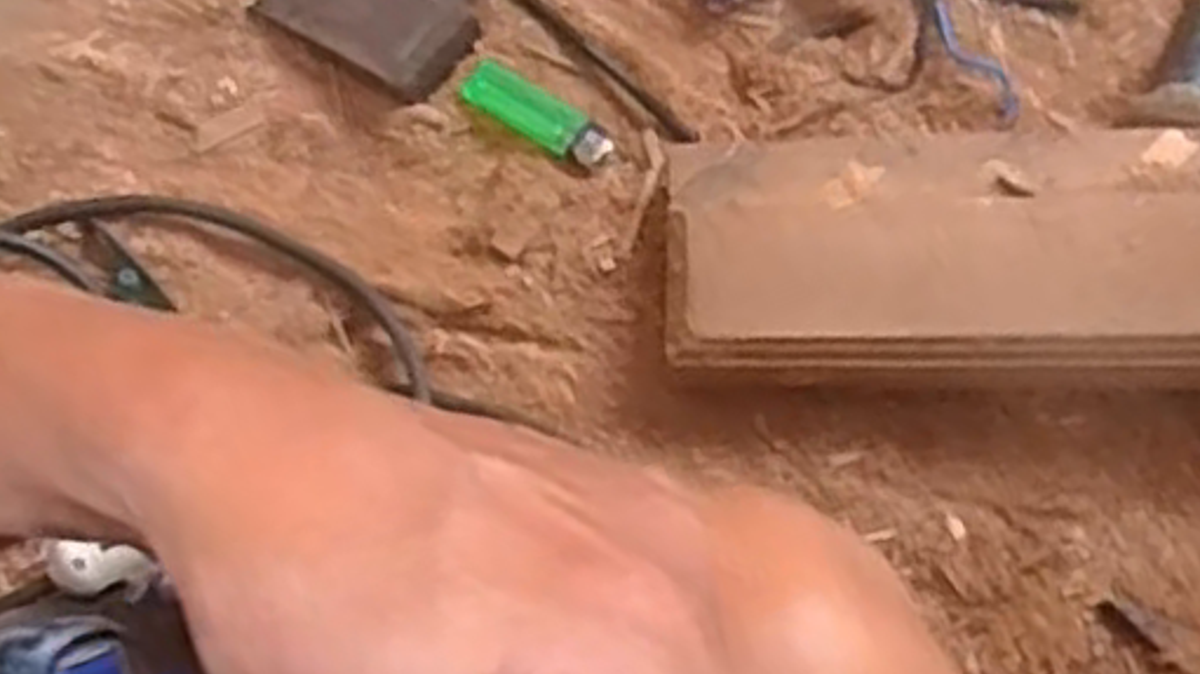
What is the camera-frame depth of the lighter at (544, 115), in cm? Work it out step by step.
Opposite edges: (461, 73), (608, 165)
Real size parallel to the image plane ≈ 8.8 cm
Apparent size = √((608 - 461)² + (165 - 73)²) = 173 px
Focal length ≈ 1510 px
Distance from the camera = focal length · real size / apparent size = 1510 · 8.8 / 173 = 76.8 cm
